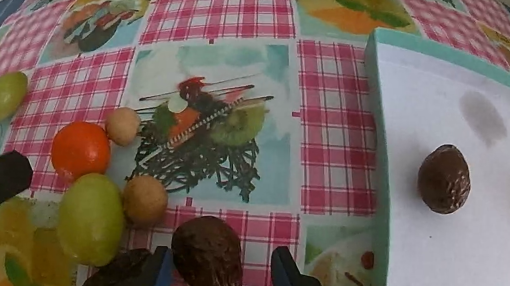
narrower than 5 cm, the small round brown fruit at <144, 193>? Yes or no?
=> yes
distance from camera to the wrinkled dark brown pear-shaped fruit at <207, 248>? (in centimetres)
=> 11.5 cm
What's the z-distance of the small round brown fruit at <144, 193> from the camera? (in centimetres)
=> 13.6 cm
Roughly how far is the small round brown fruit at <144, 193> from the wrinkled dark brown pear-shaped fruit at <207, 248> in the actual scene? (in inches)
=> 1.8 in
